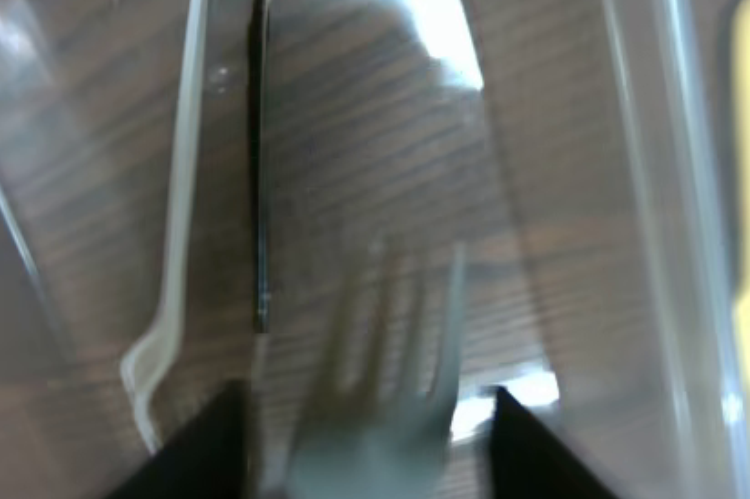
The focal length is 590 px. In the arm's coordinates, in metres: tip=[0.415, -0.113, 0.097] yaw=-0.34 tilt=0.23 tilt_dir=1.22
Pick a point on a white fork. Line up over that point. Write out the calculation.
White fork: pixel (370, 456)
Spot straight below the gripper: (366, 227)
Gap right in the picture ≈ 0.002 m
Gap up in the picture ≈ -0.087 m
Picture right, in the arm's axes = (cos(yaw), sin(yaw)) = (cos(-0.34), sin(-0.34)) = (0.943, -0.333)
Picture up, in the arm's axes = (-sin(yaw), cos(yaw)) = (0.333, 0.943)
Move = gap right * picture right + gap up * picture up = 0.002 * (0.943, -0.333) + (-0.087) * (0.333, 0.943) = (-0.027, -0.083) m
Goal = tip + move = (0.415, -0.113) + (-0.027, -0.083) = (0.388, -0.196) m
Length of the move = sqrt((-0.027)^2 + (-0.083)^2) = 0.087 m
Lined up before moving (within 0.02 m)? 0.087 >= 0.02, so no
